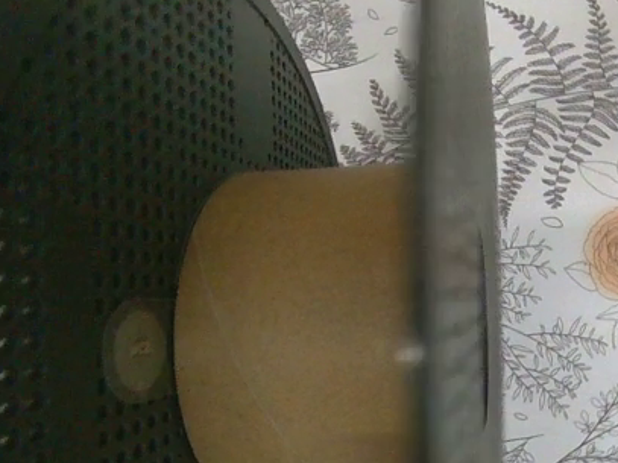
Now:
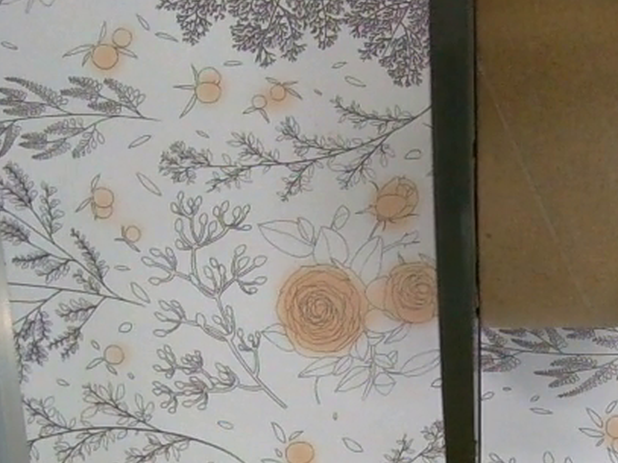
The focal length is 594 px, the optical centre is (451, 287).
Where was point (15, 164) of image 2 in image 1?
out of view
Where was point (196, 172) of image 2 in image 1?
hidden
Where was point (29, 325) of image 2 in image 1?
out of view
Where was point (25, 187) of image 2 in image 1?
out of view
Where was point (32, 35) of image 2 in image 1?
out of view
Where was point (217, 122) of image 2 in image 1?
hidden
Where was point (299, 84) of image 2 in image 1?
hidden
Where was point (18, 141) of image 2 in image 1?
out of view
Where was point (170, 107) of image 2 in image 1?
hidden
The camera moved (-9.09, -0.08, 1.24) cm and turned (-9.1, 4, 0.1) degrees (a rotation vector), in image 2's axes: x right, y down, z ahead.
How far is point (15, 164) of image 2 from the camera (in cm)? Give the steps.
In image 1: out of view, so can't triangulate
Depth by eye ≈ 25.8 cm
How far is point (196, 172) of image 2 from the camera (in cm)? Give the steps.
In image 1: hidden, so can't triangulate
Depth by eye ≈ 25.4 cm
